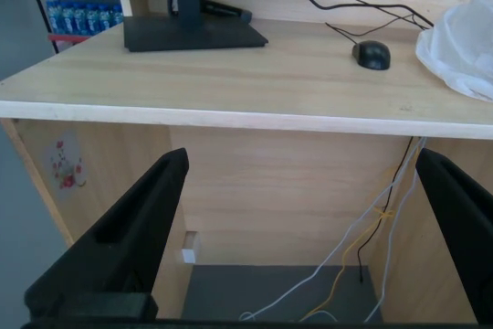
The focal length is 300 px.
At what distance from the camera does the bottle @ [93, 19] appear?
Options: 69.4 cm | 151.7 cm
151.7 cm
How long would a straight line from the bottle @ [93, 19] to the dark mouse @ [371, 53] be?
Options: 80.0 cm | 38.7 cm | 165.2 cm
165.2 cm
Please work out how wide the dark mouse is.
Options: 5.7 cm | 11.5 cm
5.7 cm
